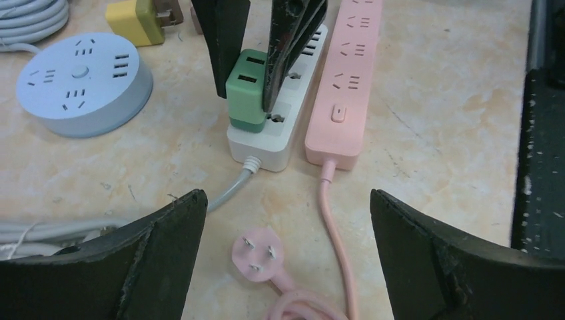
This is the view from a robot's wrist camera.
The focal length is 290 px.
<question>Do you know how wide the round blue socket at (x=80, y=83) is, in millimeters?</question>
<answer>101</answer>
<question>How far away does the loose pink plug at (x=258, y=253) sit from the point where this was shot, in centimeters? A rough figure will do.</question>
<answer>19</answer>
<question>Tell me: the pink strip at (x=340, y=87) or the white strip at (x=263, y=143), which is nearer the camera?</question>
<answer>white strip</answer>
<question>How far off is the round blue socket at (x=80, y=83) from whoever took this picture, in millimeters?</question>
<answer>254</answer>
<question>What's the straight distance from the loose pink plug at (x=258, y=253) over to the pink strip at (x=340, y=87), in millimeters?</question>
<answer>153</answer>
